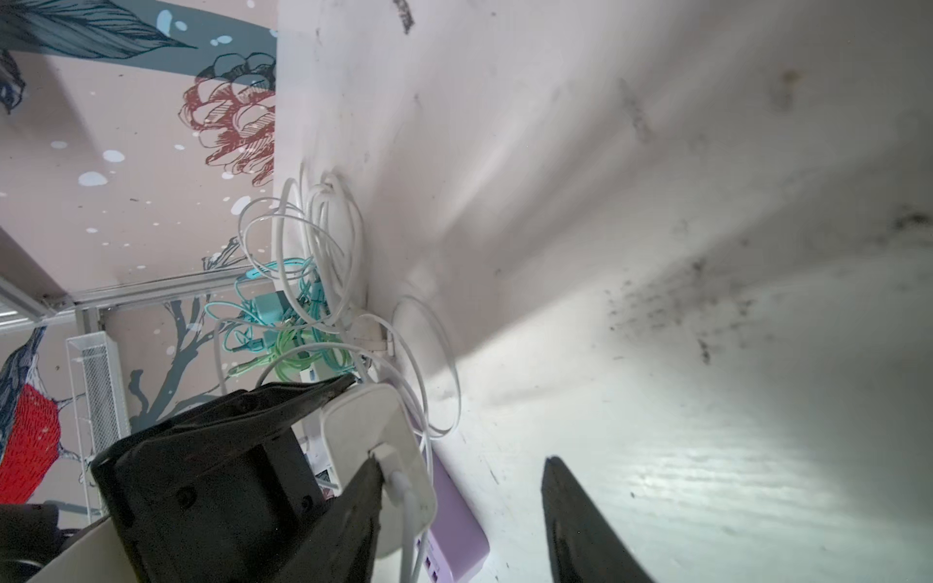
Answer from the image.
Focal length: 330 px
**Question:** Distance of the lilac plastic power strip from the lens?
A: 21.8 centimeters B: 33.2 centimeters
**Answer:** A

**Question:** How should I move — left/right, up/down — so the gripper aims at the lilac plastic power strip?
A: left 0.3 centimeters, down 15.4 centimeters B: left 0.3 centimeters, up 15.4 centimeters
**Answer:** A

